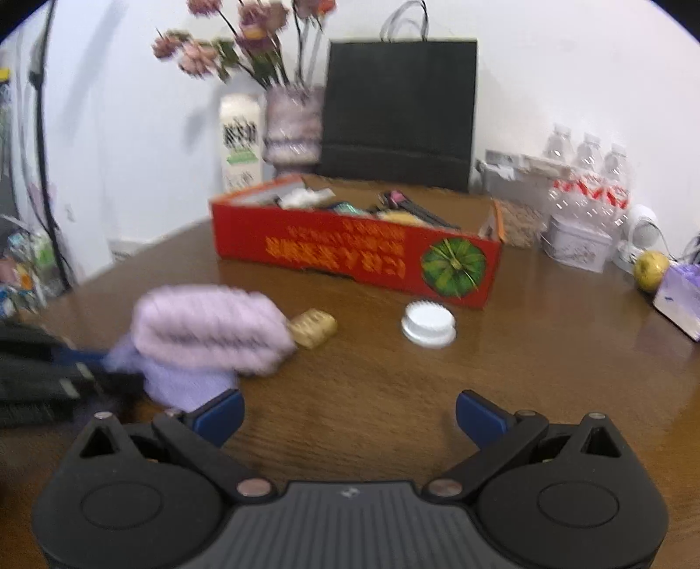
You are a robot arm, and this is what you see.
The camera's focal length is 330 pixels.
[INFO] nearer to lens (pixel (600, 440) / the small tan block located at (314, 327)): Pixel (600, 440).
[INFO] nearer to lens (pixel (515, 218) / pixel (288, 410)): Pixel (288, 410).
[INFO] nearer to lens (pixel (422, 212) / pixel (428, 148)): Pixel (422, 212).
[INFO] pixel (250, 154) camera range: 50.0 centimeters.
